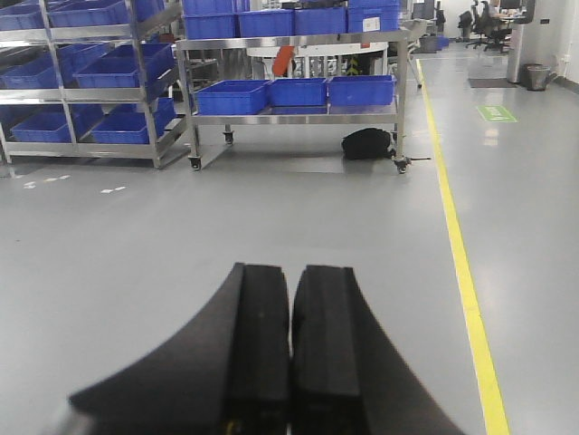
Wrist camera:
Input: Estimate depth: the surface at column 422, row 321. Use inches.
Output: about 59.0 inches
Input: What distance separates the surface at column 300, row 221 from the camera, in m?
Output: about 2.260 meters
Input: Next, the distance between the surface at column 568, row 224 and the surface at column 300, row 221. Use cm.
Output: about 123.7 centimeters
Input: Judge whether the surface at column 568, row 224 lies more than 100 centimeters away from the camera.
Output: yes
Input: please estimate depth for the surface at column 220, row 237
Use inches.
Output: about 84.5 inches
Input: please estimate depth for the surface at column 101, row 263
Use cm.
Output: about 199.9 centimeters
